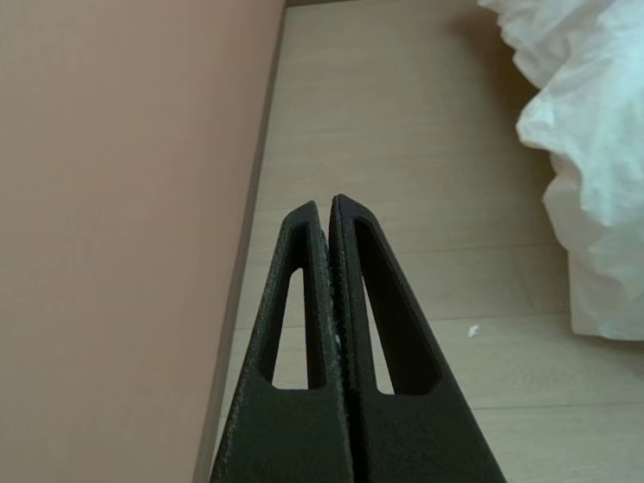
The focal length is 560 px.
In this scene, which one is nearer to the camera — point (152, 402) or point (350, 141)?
point (152, 402)

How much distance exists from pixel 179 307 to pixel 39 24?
17.05 inches

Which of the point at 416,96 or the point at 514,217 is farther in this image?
the point at 416,96

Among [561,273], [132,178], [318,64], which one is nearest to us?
[132,178]

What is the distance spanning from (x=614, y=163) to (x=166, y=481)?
2.240 ft

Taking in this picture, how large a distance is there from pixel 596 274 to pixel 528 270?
27.7cm

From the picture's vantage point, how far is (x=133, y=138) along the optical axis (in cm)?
64.8

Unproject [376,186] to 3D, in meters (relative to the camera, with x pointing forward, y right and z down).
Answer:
(1.418, 0.133, -0.137)

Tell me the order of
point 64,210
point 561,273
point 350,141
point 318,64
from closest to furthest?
point 64,210 → point 561,273 → point 350,141 → point 318,64

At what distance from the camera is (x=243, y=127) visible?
1.364m

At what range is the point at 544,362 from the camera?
952 millimetres

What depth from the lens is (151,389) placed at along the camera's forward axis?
659 mm

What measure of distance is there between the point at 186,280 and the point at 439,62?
152.7 cm

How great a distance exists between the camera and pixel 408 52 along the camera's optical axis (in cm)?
214.5

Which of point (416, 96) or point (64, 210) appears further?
point (416, 96)

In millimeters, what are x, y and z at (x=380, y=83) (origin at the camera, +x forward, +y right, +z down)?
(1938, 196, -538)

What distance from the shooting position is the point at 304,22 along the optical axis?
2.579 metres

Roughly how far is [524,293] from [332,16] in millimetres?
1930

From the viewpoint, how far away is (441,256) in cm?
118.4

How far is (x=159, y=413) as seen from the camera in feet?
2.233

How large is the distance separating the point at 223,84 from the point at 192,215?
40.7 cm

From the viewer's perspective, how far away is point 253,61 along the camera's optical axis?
1.591 meters

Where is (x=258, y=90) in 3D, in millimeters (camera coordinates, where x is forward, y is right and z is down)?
(1666, -191, -450)
